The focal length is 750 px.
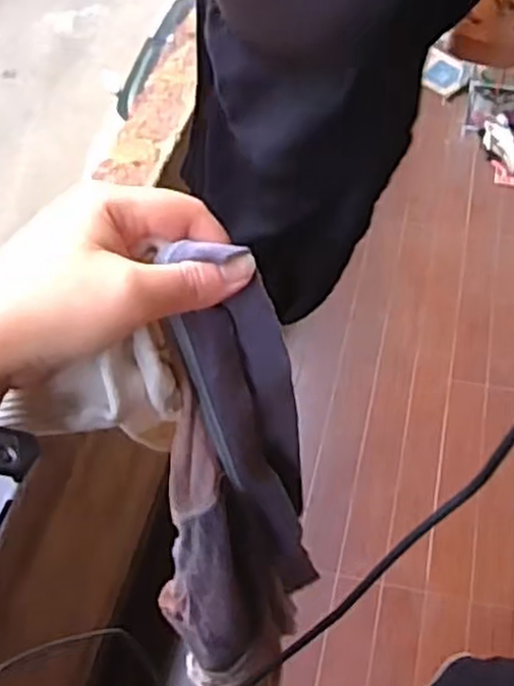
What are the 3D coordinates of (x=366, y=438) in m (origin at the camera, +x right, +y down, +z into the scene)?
(0.276, 0.239, 1.860)

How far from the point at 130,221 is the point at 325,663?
143.9 centimetres

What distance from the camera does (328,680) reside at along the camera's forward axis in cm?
151.6

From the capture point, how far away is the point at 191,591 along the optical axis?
437 millimetres

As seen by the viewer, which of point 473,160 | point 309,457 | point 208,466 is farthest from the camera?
point 473,160

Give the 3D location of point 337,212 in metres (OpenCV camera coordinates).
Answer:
(0.041, -0.065, 0.378)

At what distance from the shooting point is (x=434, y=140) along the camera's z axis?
8.272 feet

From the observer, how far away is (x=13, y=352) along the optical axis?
0.919ft

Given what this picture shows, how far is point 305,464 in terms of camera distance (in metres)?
1.829

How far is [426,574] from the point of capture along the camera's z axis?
5.317 feet

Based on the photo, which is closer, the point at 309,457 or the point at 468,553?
the point at 468,553

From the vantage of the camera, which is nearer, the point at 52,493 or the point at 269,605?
the point at 269,605

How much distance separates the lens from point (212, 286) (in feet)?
0.995

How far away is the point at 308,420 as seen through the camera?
1920mm

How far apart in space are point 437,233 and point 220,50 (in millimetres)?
2059

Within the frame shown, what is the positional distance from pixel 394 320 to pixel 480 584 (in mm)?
793

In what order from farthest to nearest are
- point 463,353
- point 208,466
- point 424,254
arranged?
point 424,254 → point 463,353 → point 208,466

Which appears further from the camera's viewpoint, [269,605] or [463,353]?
[463,353]

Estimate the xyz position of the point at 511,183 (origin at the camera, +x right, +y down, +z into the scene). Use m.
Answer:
(0.832, -0.520, 2.425)

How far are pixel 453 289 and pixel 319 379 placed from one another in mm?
525

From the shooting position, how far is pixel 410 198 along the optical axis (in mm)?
2383

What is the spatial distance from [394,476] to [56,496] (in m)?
0.891

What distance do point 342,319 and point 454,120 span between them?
3.257 ft
